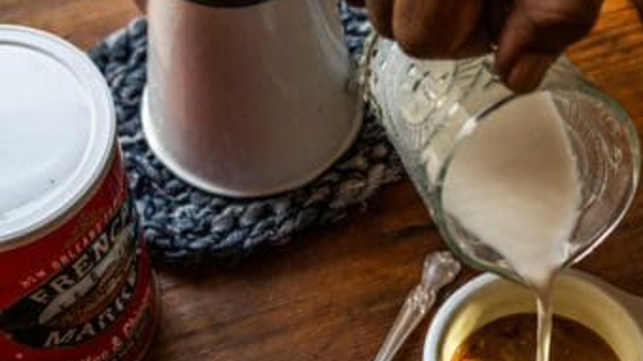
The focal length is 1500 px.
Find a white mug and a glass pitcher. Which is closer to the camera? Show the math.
White mug: at (619, 327), depth ≈ 64.7 cm
Glass pitcher: at (458, 112), depth ≈ 57.8 cm
Comparison: 57.8 < 64.7
Closer: glass pitcher
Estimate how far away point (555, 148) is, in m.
0.611
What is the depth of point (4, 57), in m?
0.622
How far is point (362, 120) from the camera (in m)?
0.767
